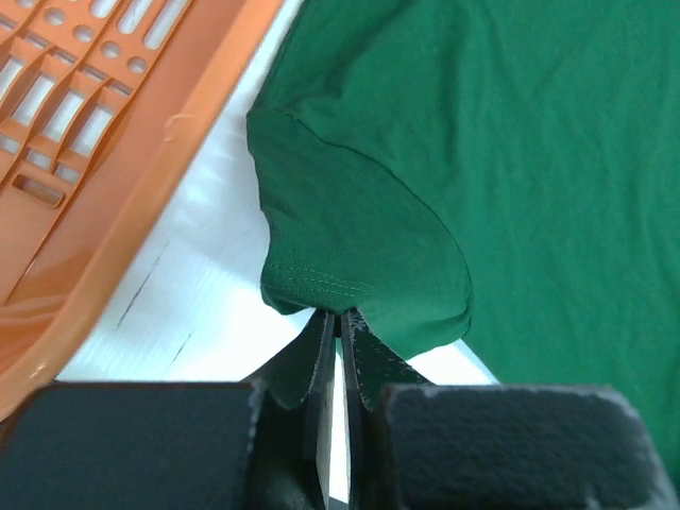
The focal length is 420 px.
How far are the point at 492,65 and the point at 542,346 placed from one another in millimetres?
238

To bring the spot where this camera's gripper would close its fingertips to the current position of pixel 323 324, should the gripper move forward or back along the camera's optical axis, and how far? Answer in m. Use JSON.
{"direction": "back", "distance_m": 0.034}

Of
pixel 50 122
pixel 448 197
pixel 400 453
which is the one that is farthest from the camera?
pixel 448 197

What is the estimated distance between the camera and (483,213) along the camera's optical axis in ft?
1.083

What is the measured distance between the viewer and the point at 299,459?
0.056m

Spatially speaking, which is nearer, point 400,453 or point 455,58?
point 400,453

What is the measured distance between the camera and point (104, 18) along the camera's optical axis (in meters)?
0.244

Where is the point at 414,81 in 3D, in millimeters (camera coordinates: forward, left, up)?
(313, -54, 136)

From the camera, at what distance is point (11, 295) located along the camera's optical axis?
23.2 centimetres

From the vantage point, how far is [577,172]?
1.181 ft

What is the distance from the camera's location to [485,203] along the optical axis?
330 millimetres

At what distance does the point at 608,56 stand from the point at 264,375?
17.37 inches

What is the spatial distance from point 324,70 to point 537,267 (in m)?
0.231

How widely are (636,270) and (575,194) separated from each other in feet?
0.326

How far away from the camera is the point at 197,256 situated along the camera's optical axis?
26.6 centimetres

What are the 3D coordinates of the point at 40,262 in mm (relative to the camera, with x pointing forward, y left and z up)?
(237, 173, -1)

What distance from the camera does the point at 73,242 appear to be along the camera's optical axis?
241 mm

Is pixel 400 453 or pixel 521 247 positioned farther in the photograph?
pixel 521 247

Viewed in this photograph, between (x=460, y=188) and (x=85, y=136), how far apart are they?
0.846ft

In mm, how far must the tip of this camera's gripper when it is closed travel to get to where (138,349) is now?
166

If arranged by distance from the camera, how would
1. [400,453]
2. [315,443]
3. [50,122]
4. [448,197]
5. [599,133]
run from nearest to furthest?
[400,453], [315,443], [50,122], [448,197], [599,133]

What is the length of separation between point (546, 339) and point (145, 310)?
317 mm

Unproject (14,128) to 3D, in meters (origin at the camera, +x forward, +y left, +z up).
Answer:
(0.231, 0.184, 0.075)

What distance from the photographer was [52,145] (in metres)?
0.238

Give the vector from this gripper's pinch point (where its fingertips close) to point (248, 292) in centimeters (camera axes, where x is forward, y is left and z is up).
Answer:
(12.6, 6.1, -0.3)

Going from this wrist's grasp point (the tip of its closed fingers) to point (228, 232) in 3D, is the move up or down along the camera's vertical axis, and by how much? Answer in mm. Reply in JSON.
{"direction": "up", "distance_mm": 36}

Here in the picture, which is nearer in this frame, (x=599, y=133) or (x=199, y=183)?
(x=199, y=183)
